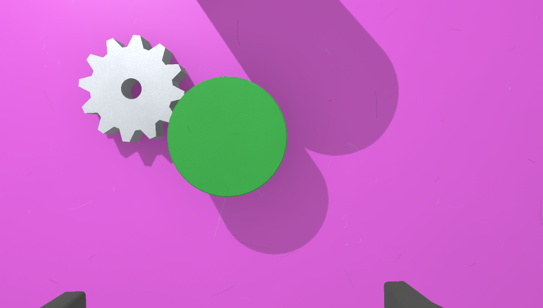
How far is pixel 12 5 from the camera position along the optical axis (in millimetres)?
255

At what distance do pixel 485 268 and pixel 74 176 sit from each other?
9.37 inches

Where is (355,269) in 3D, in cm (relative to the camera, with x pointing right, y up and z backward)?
(4.8, -6.6, -25.8)

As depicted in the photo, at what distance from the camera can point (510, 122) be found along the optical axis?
25.3 centimetres

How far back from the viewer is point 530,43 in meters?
0.251

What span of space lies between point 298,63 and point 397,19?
0.195ft

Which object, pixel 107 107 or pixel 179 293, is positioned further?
pixel 179 293

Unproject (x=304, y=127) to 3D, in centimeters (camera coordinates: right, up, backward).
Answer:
(1.9, 1.5, -25.5)

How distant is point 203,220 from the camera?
258 millimetres

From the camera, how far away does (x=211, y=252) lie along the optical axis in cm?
25.9

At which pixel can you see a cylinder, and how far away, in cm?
(226,136), 21.5 cm

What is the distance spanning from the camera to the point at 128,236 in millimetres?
259

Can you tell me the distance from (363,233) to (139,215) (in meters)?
0.127

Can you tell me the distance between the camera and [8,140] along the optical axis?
0.258m

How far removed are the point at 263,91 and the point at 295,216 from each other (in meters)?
0.080

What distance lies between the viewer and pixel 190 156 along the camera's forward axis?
0.216 meters

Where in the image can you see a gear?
(119,83)
